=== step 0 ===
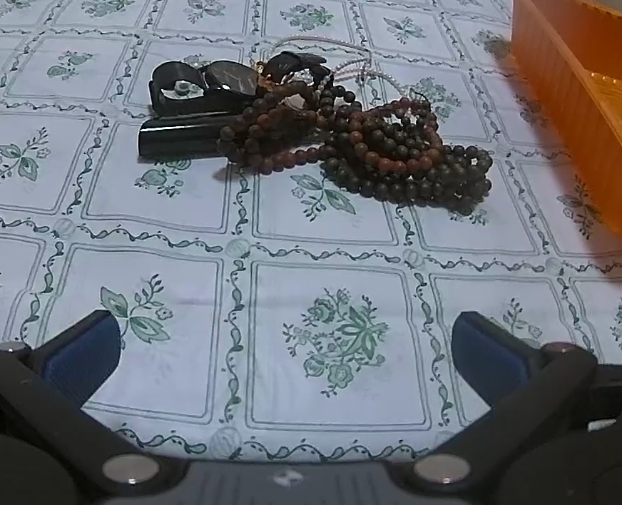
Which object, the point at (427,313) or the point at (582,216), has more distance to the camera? the point at (582,216)
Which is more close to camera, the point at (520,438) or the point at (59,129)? the point at (520,438)
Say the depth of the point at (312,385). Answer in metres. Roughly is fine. 0.21 metres
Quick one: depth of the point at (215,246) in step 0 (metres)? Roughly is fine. 0.25 metres
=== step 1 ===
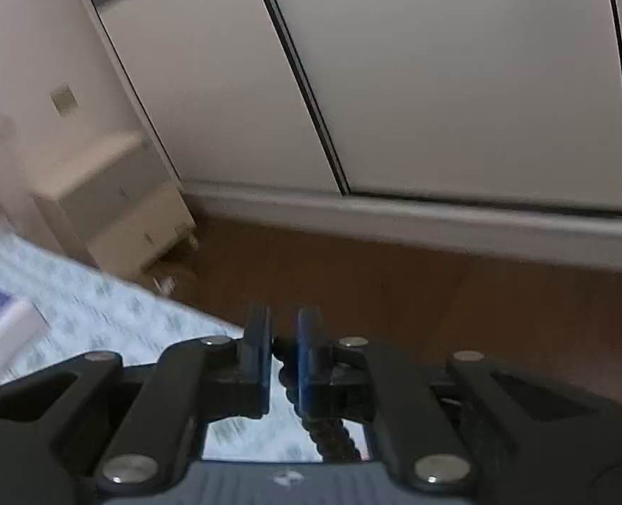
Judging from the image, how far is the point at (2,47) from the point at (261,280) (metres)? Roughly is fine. 1.25 metres
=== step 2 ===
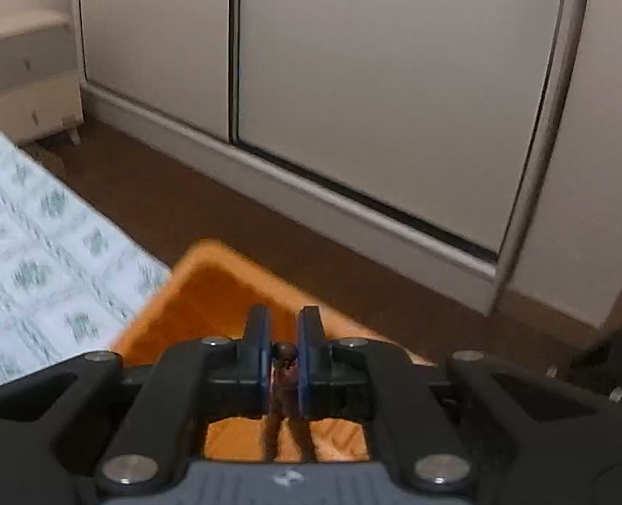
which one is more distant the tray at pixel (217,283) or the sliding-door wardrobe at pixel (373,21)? the sliding-door wardrobe
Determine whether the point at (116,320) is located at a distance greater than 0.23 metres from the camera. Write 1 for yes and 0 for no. 1
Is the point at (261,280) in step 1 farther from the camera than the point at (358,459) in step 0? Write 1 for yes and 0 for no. 1
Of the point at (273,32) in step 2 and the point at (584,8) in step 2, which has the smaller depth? the point at (584,8) in step 2
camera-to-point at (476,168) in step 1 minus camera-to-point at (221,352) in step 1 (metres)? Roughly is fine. 1.18 metres
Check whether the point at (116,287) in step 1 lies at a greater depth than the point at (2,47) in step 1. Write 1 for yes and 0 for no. 0
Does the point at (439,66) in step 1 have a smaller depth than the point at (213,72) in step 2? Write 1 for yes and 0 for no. 1
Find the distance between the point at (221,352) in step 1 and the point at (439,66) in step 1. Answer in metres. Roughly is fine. 1.18 metres
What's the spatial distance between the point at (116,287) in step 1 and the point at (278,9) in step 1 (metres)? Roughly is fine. 0.87 metres
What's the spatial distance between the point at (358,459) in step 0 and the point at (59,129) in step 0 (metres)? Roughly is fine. 0.24 metres
